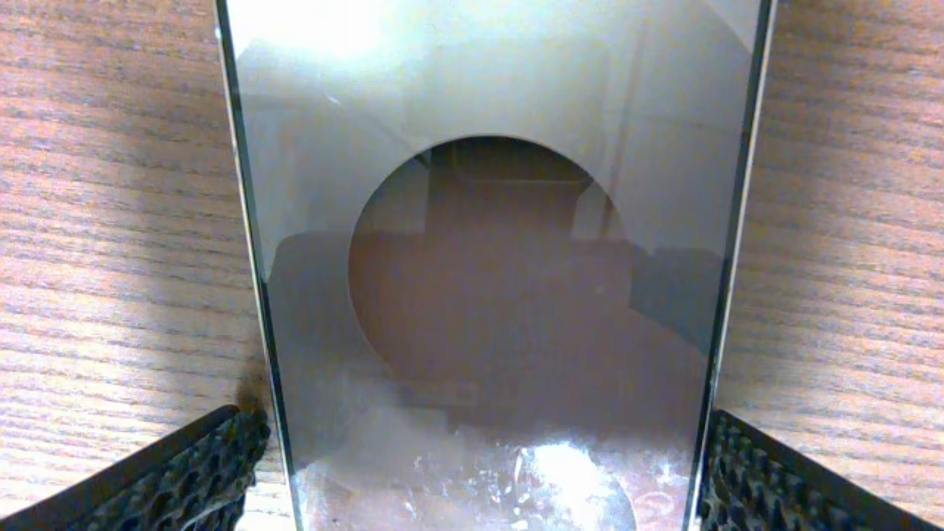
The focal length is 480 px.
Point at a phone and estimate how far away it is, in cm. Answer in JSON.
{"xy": [493, 146], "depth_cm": 8.0}
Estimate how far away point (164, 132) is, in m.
0.080
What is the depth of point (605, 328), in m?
0.089
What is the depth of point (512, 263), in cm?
8.6
